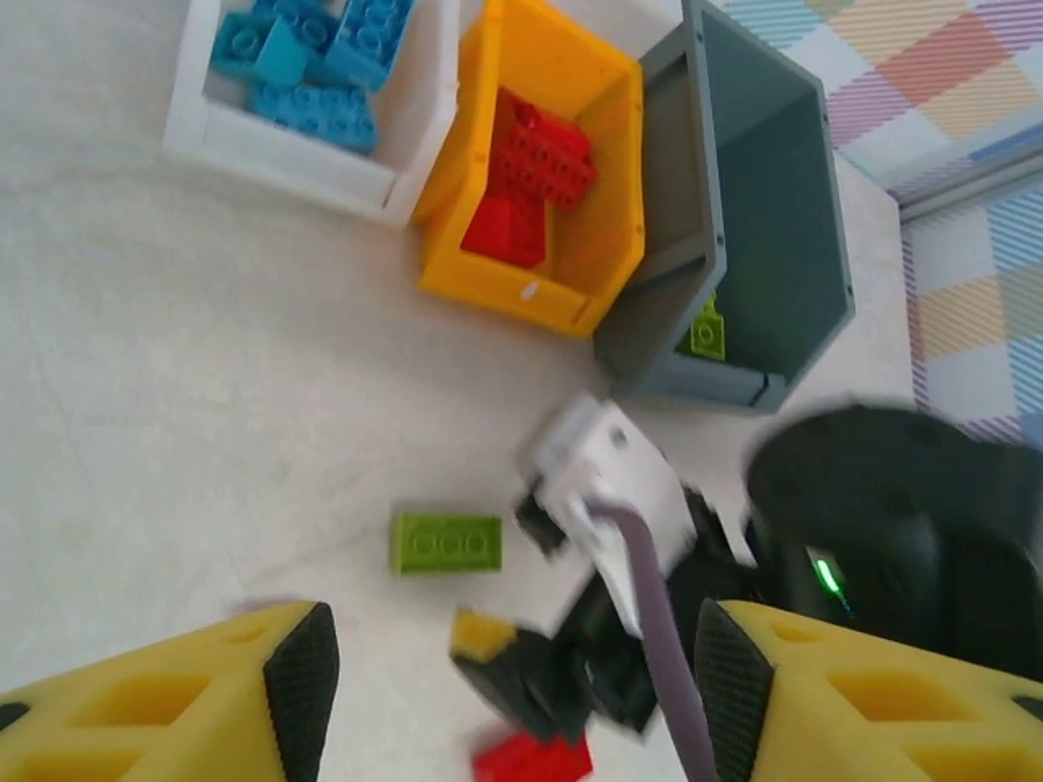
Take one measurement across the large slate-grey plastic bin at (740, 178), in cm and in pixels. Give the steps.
Actual size ≈ 25.2 cm
Edges: (710, 402), (772, 47)
Size in the image = √((772 − 710)² + (402 − 47)²) = 360 px
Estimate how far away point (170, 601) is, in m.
0.28
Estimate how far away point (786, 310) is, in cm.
47.5
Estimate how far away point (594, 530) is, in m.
0.22
